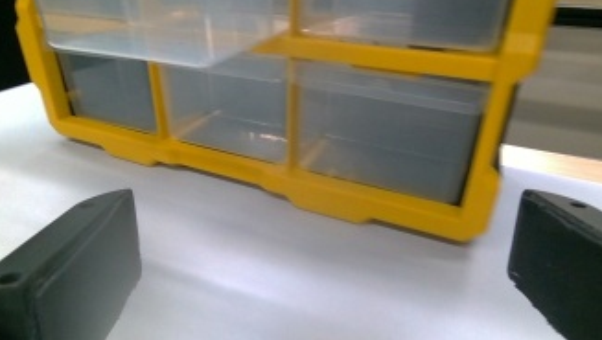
**Question:** how far apart the spot at pixel 102,32 and the spot at pixel 43,269
[A] 45.6 cm [B] 12.4 cm [C] 29.5 cm [D] 19.1 cm
**Answer:** [D] 19.1 cm

**Question:** how far between the spot at pixel 582,133 and the spot at pixel 227,182
[A] 79.7 cm [B] 132.0 cm
**Answer:** [B] 132.0 cm

**Question:** Which is closer to the camera if you compare the spot at pixel 179,59 and the spot at pixel 486,210?
[A] the spot at pixel 179,59 [B] the spot at pixel 486,210
**Answer:** [A] the spot at pixel 179,59

**Question:** which one closer to camera, the spot at pixel 59,274 or the spot at pixel 582,133?
[A] the spot at pixel 582,133 [B] the spot at pixel 59,274
**Answer:** [B] the spot at pixel 59,274

**Question:** Distance from the spot at pixel 59,274 to the spot at pixel 486,210?
[A] 12.7 cm [B] 23.2 cm [C] 7.0 cm [D] 42.3 cm
**Answer:** [B] 23.2 cm

**Question:** quick check: the spot at pixel 43,269 or the spot at pixel 227,182 closer to cam?
[A] the spot at pixel 227,182 [B] the spot at pixel 43,269
**Answer:** [B] the spot at pixel 43,269

